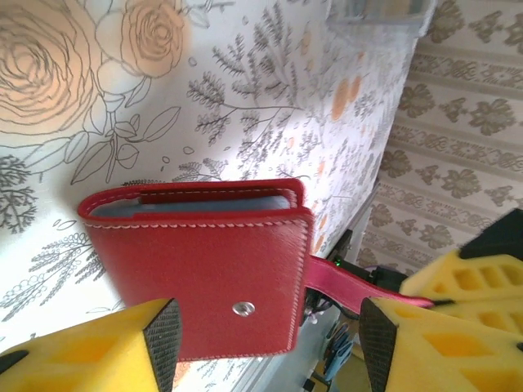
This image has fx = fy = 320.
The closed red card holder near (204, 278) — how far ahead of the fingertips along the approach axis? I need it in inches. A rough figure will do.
1
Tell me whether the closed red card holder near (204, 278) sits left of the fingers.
Yes.
